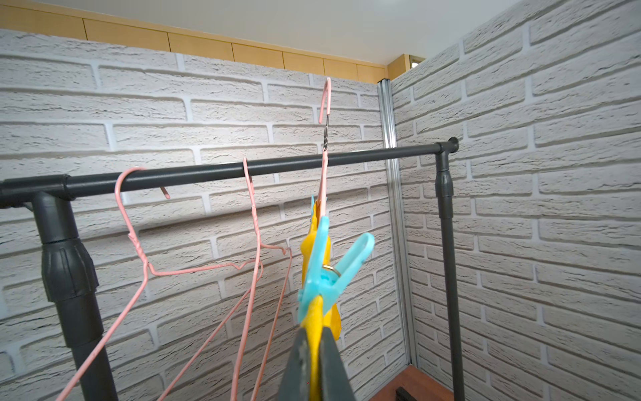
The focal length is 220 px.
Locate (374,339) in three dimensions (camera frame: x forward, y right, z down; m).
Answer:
(0.774, 0.202, 0.427)

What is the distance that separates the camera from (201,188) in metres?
0.484

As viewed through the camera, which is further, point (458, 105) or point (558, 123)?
point (458, 105)

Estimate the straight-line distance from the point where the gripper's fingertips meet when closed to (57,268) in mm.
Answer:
252

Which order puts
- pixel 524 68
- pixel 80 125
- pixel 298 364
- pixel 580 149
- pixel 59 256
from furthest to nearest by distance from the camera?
pixel 524 68
pixel 580 149
pixel 80 125
pixel 59 256
pixel 298 364

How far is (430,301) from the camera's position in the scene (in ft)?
2.491

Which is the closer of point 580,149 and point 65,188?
point 65,188

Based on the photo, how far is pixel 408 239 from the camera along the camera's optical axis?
2.607 feet

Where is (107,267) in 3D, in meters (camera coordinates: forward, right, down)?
(0.413, -0.384, 0.103)

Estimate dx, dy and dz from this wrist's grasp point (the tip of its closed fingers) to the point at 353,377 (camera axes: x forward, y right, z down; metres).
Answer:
(0.628, 0.122, 0.464)

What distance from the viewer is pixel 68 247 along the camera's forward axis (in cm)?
20.5

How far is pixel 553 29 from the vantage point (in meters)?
0.424

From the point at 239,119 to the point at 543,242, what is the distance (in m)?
0.724

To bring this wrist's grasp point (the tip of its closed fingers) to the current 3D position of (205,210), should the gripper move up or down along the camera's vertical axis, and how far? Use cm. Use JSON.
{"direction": "up", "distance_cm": 4.3}

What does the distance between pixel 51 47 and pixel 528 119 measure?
0.888 m

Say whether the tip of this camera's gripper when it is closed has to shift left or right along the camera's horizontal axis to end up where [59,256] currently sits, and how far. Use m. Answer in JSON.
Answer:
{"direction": "left", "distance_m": 0.229}

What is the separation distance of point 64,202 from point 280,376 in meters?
0.601

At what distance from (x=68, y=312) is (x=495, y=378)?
0.908 m

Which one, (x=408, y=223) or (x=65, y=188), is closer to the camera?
(x=65, y=188)

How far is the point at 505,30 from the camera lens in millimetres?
481

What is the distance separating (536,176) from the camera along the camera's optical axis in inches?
18.99

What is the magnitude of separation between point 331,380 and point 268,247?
0.532 m

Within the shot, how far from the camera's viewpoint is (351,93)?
699mm

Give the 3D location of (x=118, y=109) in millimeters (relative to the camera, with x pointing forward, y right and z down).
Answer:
(406, -357, -165)

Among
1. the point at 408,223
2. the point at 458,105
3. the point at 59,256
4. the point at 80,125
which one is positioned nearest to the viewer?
the point at 59,256

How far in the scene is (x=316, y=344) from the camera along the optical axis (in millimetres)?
81

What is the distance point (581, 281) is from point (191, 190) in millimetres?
820
